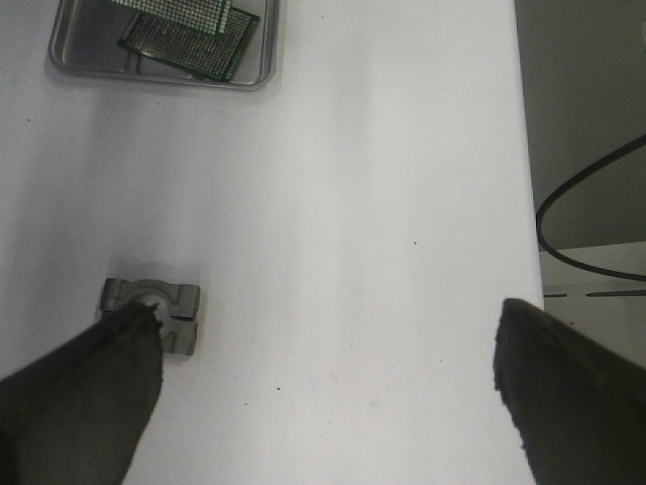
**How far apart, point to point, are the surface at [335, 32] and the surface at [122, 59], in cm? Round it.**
Just about 15cm.

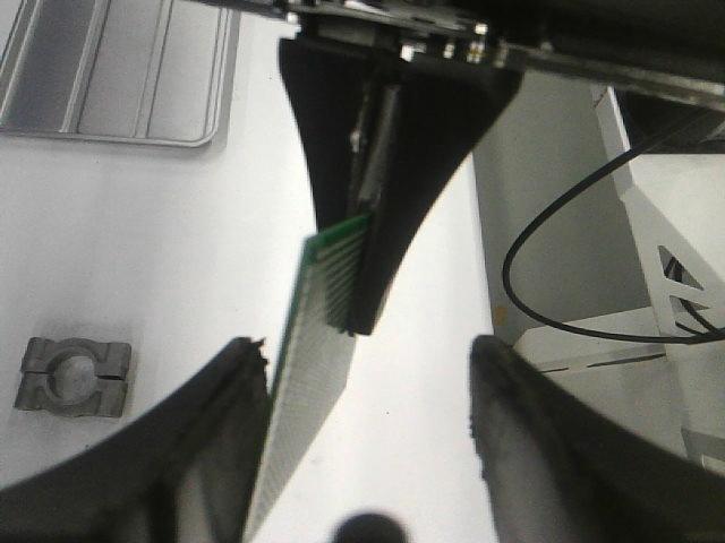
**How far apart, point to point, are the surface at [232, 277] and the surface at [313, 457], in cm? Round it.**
Just about 12cm.

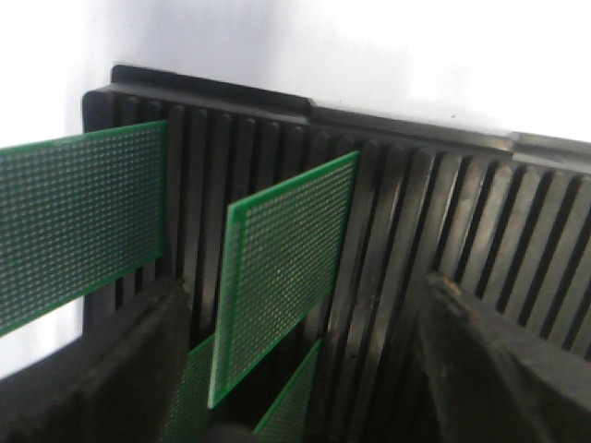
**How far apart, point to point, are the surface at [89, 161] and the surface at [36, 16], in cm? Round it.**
Just about 11cm.

